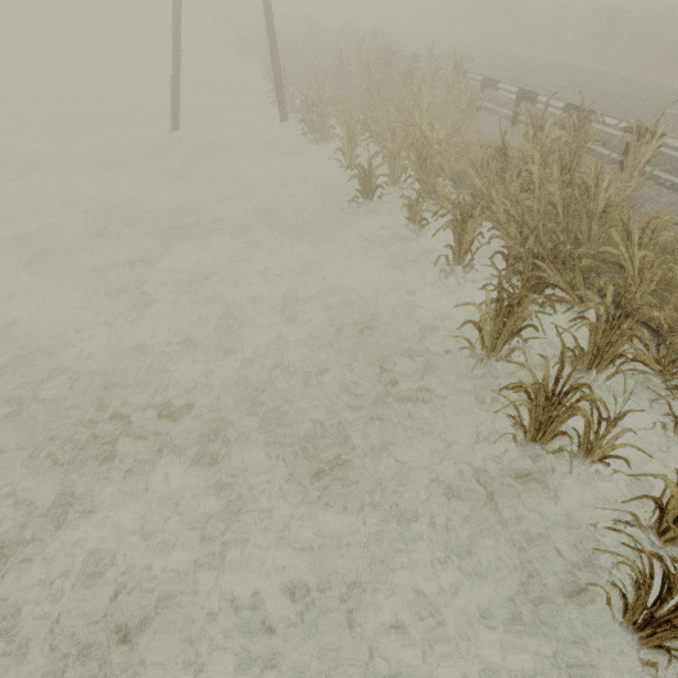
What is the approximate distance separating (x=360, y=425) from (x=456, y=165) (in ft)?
24.9

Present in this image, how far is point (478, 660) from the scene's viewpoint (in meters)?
3.52

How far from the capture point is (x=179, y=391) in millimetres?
5909

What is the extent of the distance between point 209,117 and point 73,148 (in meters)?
5.27

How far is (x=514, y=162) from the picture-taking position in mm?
7192

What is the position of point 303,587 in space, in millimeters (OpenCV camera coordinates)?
(-333, 2355, 3993)

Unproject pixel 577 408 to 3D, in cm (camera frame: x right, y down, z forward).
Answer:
(216, 63, 373)

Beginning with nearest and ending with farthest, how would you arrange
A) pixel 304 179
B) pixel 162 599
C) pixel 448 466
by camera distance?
pixel 162 599 → pixel 448 466 → pixel 304 179

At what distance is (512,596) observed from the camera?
12.6 ft

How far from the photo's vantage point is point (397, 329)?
262 inches

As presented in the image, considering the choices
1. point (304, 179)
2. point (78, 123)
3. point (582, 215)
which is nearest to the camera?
point (582, 215)

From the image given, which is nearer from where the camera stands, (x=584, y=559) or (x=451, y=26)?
(x=584, y=559)

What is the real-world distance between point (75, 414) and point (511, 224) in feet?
22.3

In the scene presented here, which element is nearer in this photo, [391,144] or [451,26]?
[391,144]

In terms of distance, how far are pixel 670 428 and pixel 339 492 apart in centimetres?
376

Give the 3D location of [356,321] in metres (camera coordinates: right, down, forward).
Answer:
(0.29, -0.30, 6.85)

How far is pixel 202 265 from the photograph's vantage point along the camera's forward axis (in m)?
8.43

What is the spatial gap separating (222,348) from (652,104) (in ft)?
46.7

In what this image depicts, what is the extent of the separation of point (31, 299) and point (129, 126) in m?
12.0

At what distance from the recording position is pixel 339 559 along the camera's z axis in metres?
4.16

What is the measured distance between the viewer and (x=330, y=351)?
6359 millimetres

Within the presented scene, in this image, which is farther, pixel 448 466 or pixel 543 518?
pixel 448 466

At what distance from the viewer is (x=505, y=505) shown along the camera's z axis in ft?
14.7
